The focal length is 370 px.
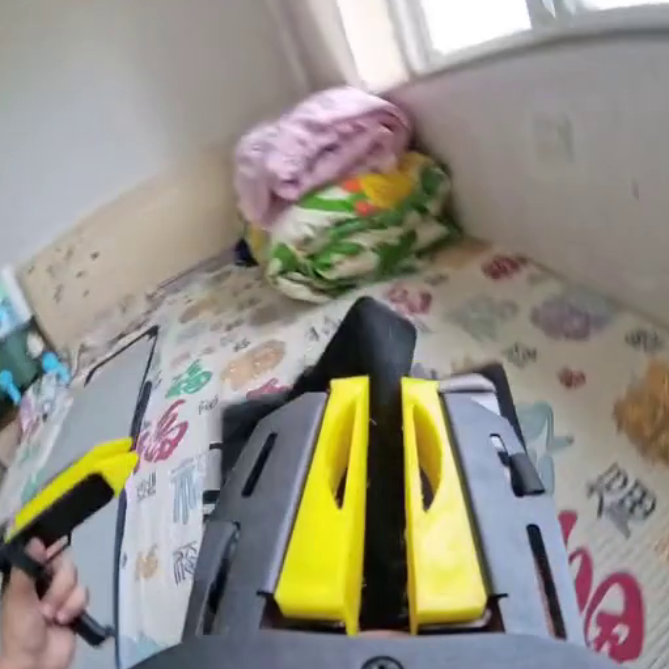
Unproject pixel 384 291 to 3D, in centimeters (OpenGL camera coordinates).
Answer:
(19.5, 17.4, -147.1)

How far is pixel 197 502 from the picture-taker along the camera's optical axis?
718 millimetres

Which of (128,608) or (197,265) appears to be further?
(197,265)

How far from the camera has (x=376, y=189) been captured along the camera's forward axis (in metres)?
1.520

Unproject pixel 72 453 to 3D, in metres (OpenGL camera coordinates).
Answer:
(-1.020, -0.405, -1.192)

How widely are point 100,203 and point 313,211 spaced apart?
2.254m

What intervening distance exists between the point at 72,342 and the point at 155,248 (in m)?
1.036

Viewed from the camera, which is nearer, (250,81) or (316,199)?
(316,199)

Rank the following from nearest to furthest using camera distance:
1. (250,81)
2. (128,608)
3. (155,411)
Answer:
(128,608) < (155,411) < (250,81)

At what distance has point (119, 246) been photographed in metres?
2.752

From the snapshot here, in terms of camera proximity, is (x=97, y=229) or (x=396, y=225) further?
(x=97, y=229)

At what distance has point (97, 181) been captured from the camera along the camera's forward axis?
8.586 ft

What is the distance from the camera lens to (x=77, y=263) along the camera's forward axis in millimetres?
2694

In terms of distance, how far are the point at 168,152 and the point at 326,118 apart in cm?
184.5

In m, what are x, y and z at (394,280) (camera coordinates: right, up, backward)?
(0.245, 0.225, -1.522)

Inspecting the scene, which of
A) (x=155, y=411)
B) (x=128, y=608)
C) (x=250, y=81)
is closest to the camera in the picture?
(x=128, y=608)

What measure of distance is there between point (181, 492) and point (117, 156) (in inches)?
115.52

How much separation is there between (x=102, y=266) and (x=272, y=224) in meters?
2.007

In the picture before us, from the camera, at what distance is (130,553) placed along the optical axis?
2.104 ft

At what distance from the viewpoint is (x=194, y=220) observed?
2850 millimetres

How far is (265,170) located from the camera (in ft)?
4.913

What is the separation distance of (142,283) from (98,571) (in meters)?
2.633

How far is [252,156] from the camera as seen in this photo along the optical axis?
1.594 m
